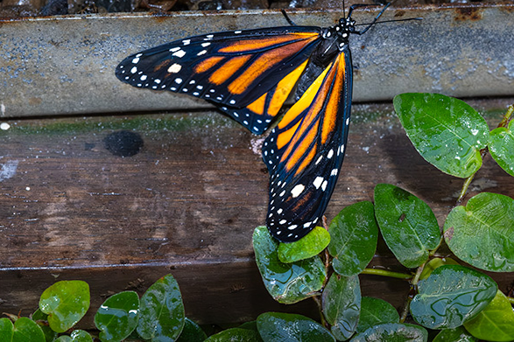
Determine whether the monarch butterfly is positioned farther from the camera than the green leaf near column 493, row 234. Answer yes or no. Yes
i need the depth for the surface at column 119, row 256 Approximately 19 cm
The green leaf near column 493, row 234 and the surface at column 222, row 236: distance? Approximately 6 cm
how far away is the surface at column 222, row 236 from the camera in this shot Approximately 19 cm
Give the depth of the surface at column 224, row 207 relative to the camera. Approximately 20 cm
Please compute the straight-line distance between the surface at column 224, row 207 and the monarch butterfly near column 263, row 95. Approximately 3 cm
what depth is the surface at column 52, row 251 at Approximately 19 cm
